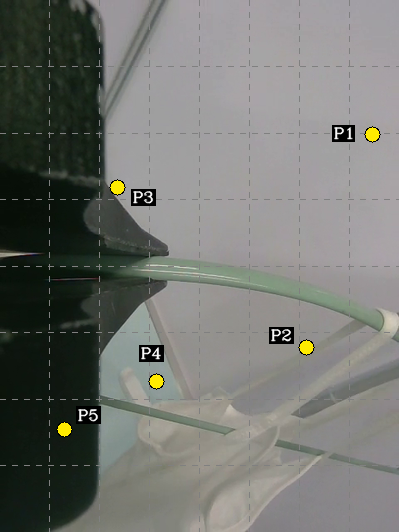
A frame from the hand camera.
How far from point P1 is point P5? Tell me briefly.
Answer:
Roughly 55.9 cm.
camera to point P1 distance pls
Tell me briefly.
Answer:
That's 47.3 cm.
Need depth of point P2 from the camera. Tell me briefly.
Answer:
Approximately 54.8 cm.
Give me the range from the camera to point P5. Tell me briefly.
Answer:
I'd say 3.2 cm.
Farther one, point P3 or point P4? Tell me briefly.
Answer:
I think point P3.
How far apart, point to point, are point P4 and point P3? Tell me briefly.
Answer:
They're about 56.3 cm apart.
